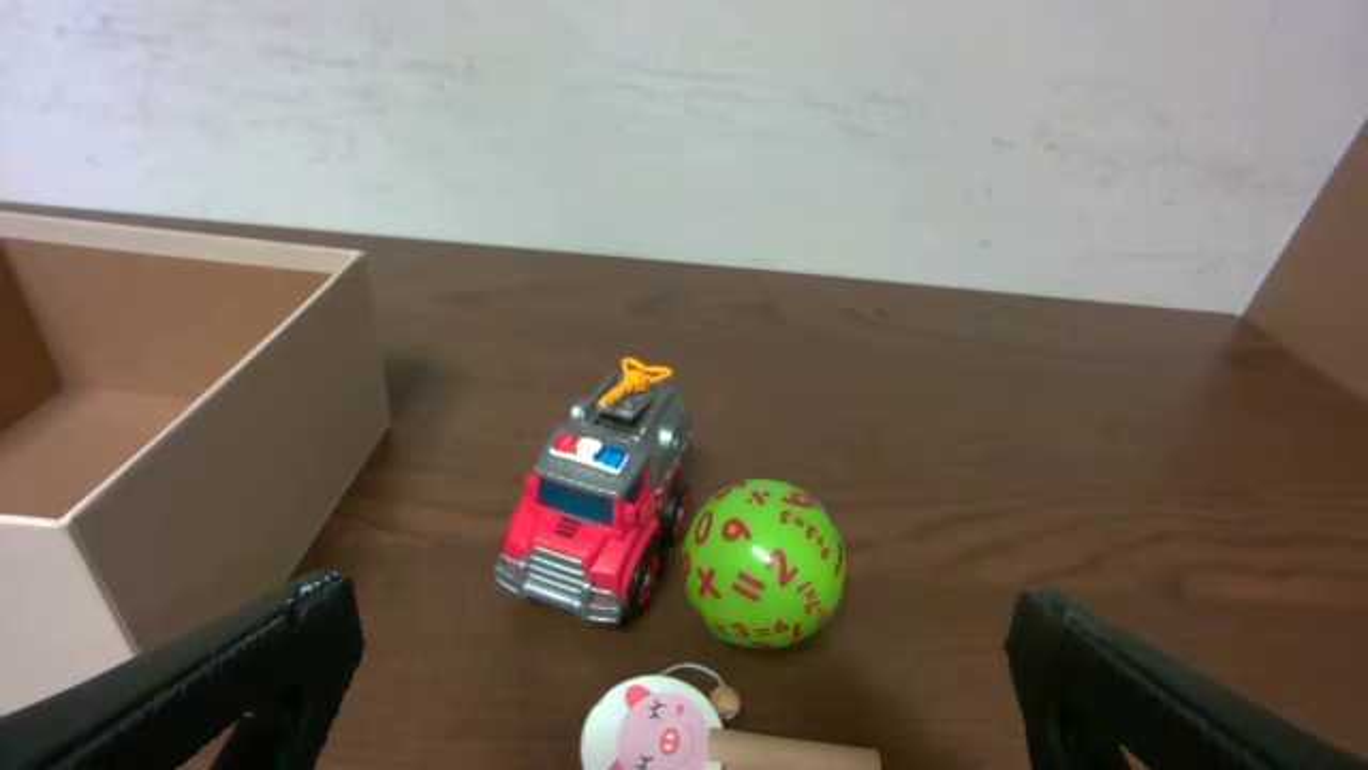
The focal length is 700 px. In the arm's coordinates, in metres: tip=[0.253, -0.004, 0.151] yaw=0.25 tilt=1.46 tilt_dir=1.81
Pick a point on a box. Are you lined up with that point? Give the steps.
Box: at (197, 416)
Where the gripper would land if lowered vertically: below the image
Gap right in the image ≈ -0.152 m
Gap up in the image ≈ 0.119 m
Image right, in the arm's axes = (cos(yaw), sin(yaw)) = (cos(0.25), sin(0.25)) = (0.969, 0.247)
Image up, in the arm's axes = (-sin(yaw), cos(yaw)) = (-0.247, 0.969)
Move = gap right * image right + gap up * image up = -0.152 * (0.969, 0.247) + 0.119 * (-0.247, 0.969) = (-0.177, 0.078) m
New position = tip + move = (0.253, -0.004) + (-0.177, 0.078) = (0.076, 0.074) m
Length of the move = sqrt((-0.177)^2 + 0.078^2) = 0.193 m
Lined up (within 0.02 m)? 0.193 >= 0.02, so no
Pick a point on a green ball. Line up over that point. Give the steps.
Green ball: at (762, 542)
Where the gripper would land if lowered vertically: below the image
Gap right in the image ≈ 0.036 m
Gap up in the image ≈ 0.123 m
Image right, in the arm's axes = (cos(yaw), sin(yaw)) = (cos(0.25), sin(0.25)) = (0.969, 0.247)
Image up, in the arm's axes = (-sin(yaw), cos(yaw)) = (-0.247, 0.969)
Move = gap right * image right + gap up * image up = 0.036 * (0.969, 0.247) + 0.123 * (-0.247, 0.969) = (0.005, 0.128) m
New position = tip + move = (0.253, -0.004) + (0.005, 0.128) = (0.258, 0.124) m
Length of the move = sqrt(0.005^2 + 0.128^2) = 0.128 m
Lined up before moving (within 0.02 m)? 0.128 >= 0.02, so no
